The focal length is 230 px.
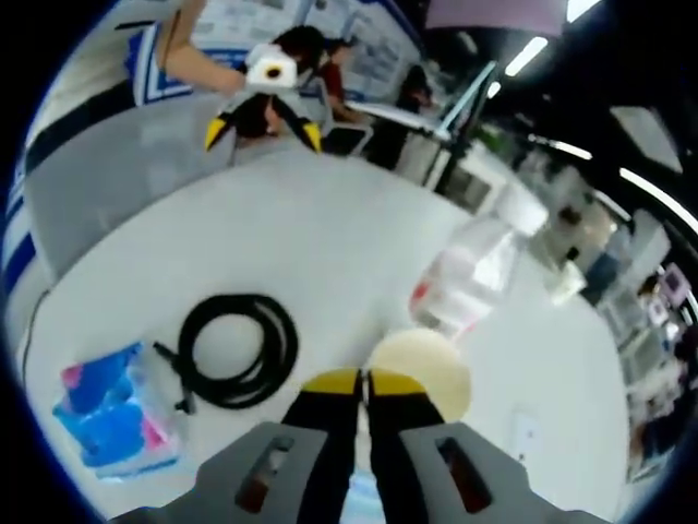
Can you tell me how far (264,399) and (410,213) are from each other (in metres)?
0.384

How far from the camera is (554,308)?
1.221ft

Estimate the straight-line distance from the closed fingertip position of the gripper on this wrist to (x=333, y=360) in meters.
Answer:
0.076

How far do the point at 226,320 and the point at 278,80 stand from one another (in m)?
0.338

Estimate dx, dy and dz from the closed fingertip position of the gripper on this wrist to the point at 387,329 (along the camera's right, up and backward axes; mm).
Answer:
(17, -9, -102)

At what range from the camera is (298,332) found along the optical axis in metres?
0.198

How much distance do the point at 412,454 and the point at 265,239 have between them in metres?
0.268

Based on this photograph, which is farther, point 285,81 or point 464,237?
point 285,81

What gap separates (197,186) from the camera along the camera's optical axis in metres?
0.302

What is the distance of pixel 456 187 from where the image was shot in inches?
76.62

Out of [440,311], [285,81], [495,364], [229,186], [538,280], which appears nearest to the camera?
[440,311]

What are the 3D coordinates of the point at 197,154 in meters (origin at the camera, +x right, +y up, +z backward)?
(-0.292, 0.202, -0.308)

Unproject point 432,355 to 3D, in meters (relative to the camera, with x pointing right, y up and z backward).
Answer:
(0.045, -0.054, -0.130)

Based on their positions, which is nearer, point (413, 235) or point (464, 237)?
point (464, 237)

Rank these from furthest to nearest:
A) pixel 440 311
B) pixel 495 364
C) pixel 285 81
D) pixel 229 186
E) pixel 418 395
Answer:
1. pixel 229 186
2. pixel 285 81
3. pixel 495 364
4. pixel 440 311
5. pixel 418 395

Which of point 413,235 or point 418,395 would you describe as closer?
point 418,395

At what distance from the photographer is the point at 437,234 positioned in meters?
0.401

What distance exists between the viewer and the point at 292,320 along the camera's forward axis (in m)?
0.205

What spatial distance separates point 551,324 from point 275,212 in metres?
0.529

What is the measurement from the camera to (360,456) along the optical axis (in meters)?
0.134

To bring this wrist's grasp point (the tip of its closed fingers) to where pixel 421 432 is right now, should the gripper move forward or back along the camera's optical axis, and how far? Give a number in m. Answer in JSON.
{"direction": "back", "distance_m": 0.074}

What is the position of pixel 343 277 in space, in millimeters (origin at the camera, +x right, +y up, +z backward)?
(-19, -13, -261)

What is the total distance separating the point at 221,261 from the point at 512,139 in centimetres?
533.3

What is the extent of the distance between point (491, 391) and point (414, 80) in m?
2.500

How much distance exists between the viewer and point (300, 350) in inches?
7.33

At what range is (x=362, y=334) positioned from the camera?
0.217 meters

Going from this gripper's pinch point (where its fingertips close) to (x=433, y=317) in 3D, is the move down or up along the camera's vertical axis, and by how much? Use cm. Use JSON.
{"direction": "up", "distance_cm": 2.0}
